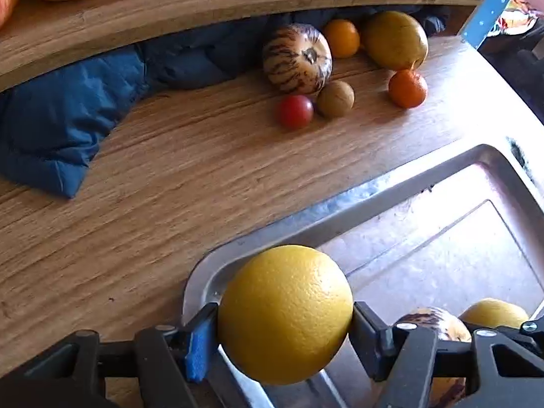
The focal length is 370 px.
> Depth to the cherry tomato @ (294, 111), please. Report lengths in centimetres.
Depth: 23.9 centimetres.
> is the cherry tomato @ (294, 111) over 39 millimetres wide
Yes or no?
No.
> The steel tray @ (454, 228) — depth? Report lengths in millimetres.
I'd estimate 252 millimetres.
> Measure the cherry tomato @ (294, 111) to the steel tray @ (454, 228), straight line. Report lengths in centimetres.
Somewhere around 14.3 centimetres.
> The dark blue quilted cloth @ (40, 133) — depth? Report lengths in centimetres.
Close to 16.9 centimetres.
